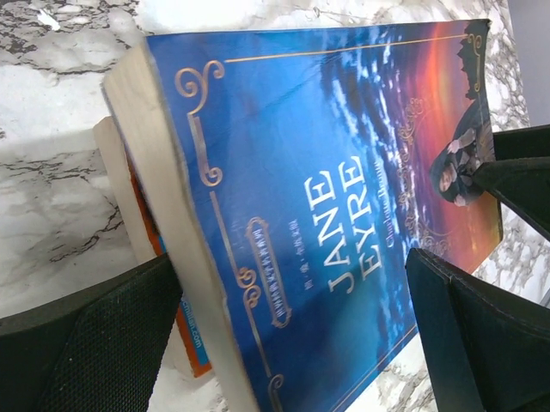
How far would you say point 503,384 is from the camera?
0.238 ft

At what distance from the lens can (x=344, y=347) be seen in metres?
0.143

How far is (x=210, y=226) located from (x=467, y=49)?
194mm

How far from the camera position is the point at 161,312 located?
12.9 centimetres

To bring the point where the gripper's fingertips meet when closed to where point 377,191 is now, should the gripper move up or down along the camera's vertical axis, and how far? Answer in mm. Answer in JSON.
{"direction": "up", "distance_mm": 26}

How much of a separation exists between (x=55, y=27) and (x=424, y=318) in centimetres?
20.4

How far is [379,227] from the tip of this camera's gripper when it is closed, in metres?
0.039

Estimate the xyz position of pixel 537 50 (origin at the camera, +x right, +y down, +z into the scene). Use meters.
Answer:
(0.434, -0.259, 0.571)

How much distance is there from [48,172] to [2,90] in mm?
37

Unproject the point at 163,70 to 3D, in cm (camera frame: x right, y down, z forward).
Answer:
(-2.7, -3.4, 9.6)

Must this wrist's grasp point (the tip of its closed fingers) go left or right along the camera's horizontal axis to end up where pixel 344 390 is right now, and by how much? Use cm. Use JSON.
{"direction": "right", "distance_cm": 1.9}

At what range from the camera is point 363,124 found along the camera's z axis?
0.488 ft

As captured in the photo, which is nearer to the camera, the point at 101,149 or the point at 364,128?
the point at 364,128

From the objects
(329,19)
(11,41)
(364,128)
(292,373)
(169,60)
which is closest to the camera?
(169,60)

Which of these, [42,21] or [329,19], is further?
[329,19]

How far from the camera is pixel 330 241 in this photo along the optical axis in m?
0.137

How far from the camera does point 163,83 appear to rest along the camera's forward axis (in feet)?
0.316

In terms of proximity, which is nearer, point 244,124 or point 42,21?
point 244,124

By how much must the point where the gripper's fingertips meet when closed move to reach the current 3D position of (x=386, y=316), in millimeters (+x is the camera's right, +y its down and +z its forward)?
(41, 29, 11)

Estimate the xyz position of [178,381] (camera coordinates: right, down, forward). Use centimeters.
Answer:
(-5.1, 9.3, 20.1)

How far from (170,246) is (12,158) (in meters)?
0.100

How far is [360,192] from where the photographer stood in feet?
0.486

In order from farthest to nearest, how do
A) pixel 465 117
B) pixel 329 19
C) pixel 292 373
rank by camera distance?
pixel 329 19
pixel 465 117
pixel 292 373

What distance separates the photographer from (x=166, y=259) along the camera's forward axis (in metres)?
0.134

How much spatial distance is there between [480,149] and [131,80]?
0.672ft

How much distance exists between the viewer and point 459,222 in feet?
0.667
